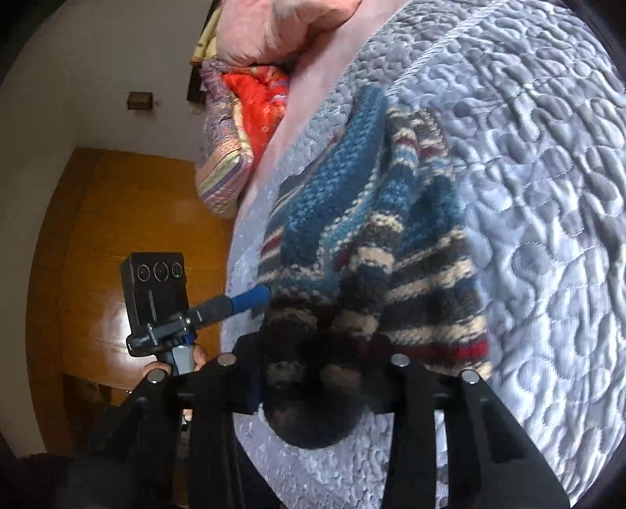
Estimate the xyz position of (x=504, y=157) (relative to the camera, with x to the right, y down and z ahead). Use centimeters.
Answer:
(12.2, -6.4, 10.8)

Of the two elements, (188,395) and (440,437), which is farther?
(440,437)

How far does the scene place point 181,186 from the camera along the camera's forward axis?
6.899 ft

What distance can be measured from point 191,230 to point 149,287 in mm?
2098

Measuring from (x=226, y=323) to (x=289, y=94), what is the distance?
0.91 m

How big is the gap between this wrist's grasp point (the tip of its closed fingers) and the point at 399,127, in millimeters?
140

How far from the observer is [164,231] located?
190.7 centimetres

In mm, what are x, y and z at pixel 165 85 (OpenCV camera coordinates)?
(-1165, -1334, 1247)

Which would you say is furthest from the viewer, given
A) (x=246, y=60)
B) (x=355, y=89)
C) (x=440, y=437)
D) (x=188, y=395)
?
(x=246, y=60)

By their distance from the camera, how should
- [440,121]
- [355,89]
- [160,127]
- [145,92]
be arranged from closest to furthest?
[440,121]
[355,89]
[145,92]
[160,127]

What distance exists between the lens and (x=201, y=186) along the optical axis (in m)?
0.89

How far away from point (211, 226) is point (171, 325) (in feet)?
7.21

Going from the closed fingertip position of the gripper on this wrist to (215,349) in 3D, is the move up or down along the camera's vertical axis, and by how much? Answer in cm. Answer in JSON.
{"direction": "down", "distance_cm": 74.8}

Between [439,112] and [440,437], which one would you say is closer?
[440,437]

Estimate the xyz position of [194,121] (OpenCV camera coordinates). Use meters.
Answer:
(-1.072, -1.202, 1.708)

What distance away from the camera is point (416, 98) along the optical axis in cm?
18.2

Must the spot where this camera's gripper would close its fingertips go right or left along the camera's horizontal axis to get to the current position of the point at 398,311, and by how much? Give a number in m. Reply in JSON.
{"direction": "right", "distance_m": 0.051}

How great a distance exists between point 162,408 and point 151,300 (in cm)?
19.9

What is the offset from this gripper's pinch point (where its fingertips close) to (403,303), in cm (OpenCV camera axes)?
(5.3, -0.8, 0.8)

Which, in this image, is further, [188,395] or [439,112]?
[439,112]

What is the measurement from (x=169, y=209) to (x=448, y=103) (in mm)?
2395

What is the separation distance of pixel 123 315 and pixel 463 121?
2.28 metres

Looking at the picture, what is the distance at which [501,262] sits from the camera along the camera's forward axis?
0.11 meters

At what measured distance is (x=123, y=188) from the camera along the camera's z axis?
1772 mm

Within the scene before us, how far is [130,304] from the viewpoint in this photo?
190mm

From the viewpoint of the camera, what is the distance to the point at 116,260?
5.250 ft

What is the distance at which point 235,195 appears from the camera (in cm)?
88.8
